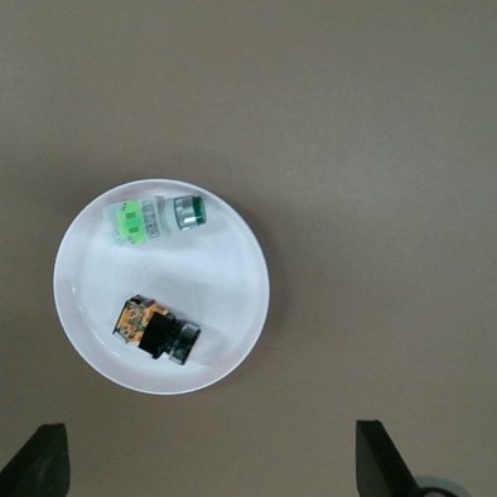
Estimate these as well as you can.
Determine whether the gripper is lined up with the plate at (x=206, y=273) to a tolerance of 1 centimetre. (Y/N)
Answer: N
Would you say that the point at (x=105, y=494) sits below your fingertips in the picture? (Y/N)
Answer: Y
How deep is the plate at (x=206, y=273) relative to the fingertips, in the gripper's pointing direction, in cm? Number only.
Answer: 26.1
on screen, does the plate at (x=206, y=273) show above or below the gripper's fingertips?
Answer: above
